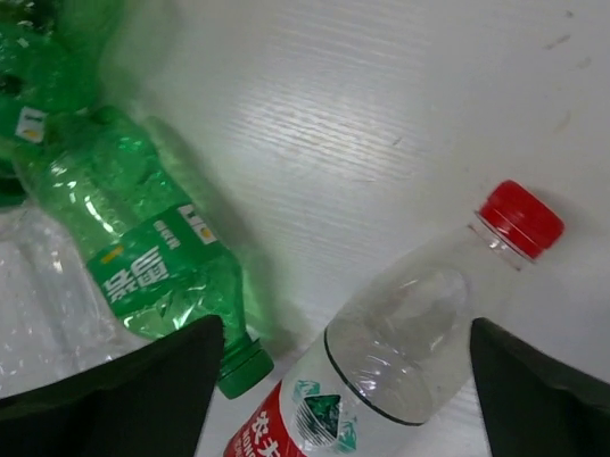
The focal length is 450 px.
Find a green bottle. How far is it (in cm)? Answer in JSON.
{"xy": [163, 272], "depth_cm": 20.6}
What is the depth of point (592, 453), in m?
0.068
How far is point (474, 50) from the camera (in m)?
0.205
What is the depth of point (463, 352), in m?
0.232
